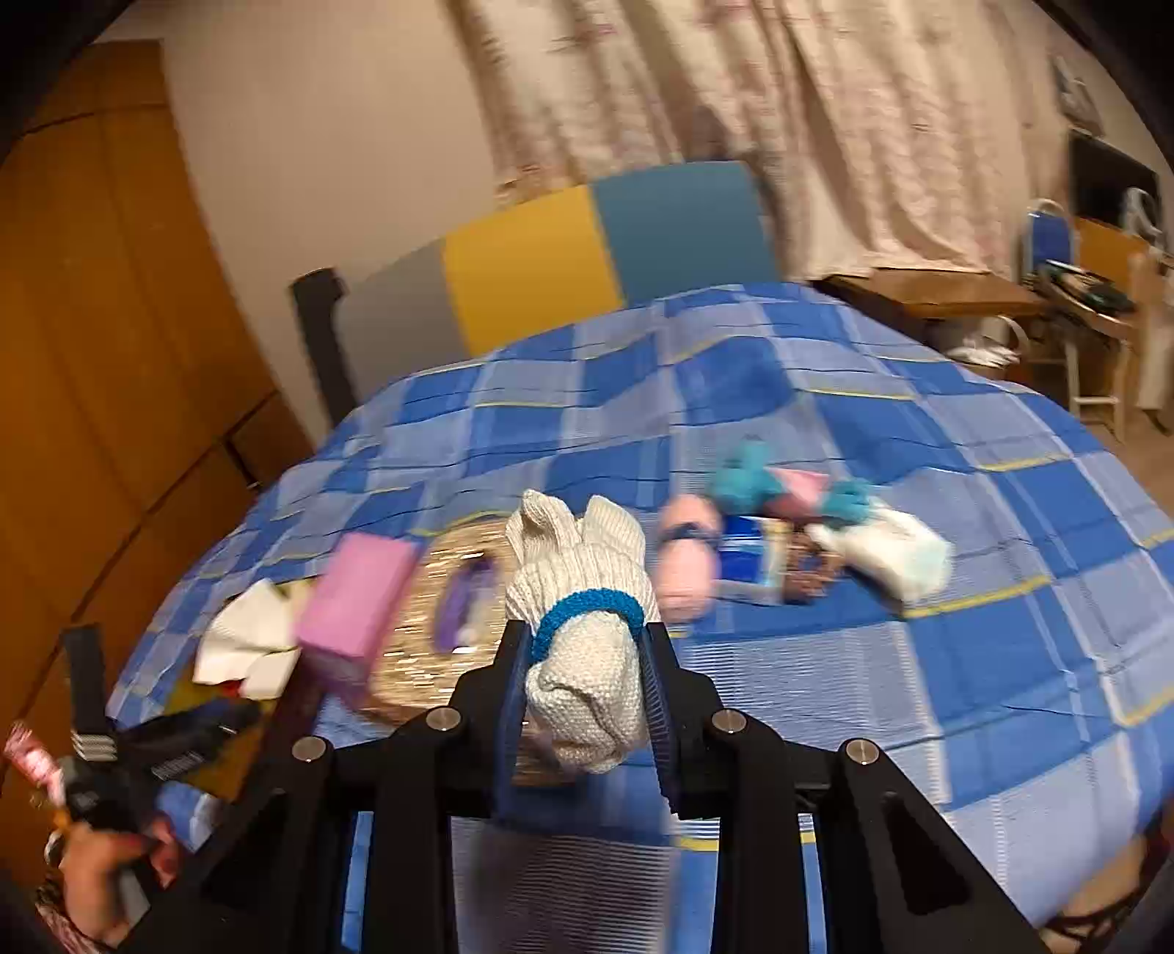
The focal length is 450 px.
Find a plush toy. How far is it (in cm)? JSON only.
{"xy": [690, 525], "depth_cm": 36.4}
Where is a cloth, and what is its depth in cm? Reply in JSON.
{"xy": [585, 697], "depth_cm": 10.3}
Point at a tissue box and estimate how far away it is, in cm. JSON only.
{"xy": [340, 630], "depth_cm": 25.0}
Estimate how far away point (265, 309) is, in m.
1.197
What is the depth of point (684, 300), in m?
0.813
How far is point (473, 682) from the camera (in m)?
0.090
